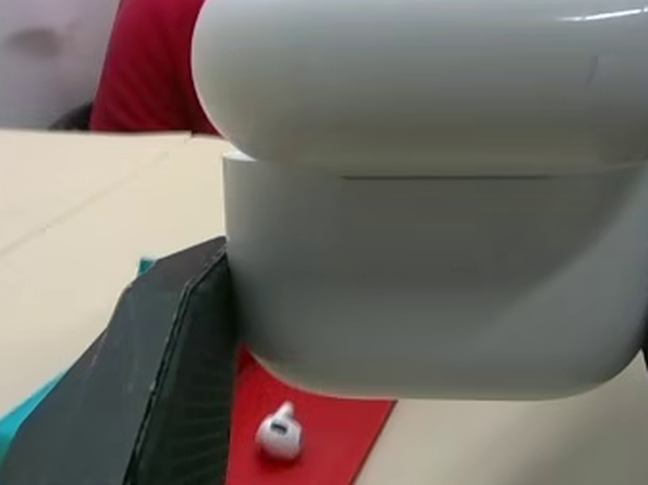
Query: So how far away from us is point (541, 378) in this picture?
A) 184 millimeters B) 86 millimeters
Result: B)
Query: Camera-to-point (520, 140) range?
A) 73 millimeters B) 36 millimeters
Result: A)
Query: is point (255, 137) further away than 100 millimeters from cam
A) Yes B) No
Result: B)
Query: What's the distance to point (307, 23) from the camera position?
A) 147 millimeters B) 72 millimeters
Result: B)
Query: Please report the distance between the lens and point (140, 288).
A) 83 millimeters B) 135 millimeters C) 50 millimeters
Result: A)
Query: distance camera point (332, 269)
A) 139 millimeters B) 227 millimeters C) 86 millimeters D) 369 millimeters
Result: C)
